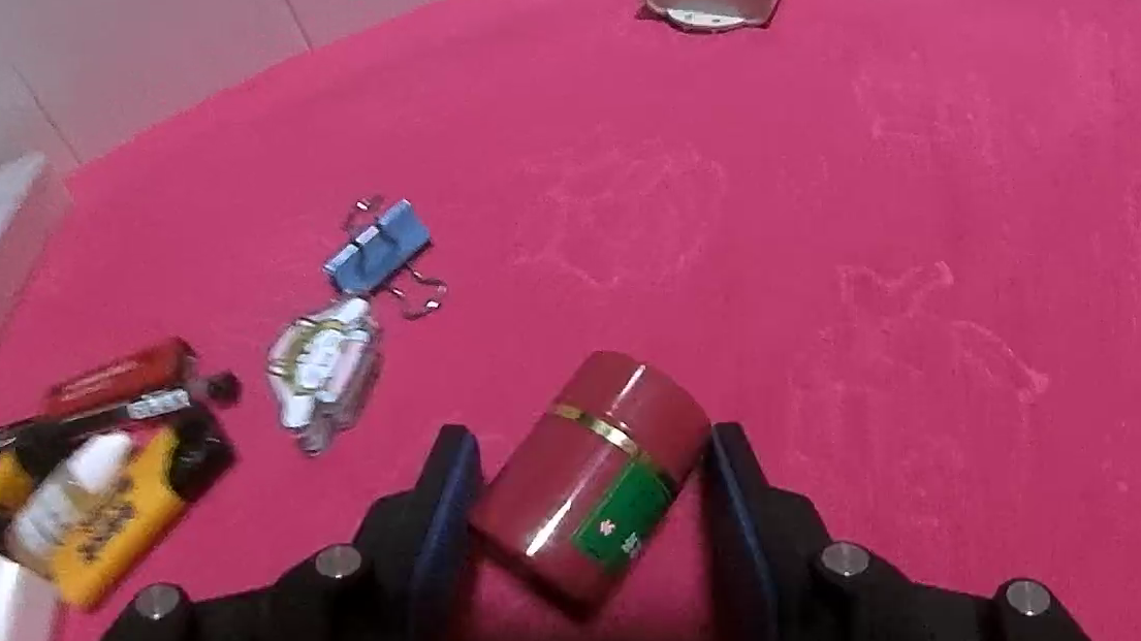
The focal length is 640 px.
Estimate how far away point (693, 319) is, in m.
0.148
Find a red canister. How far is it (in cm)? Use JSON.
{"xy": [581, 495], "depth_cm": 9.6}
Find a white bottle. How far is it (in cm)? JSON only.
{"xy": [82, 481], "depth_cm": 13.7}
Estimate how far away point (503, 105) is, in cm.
23.3
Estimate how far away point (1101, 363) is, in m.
0.107
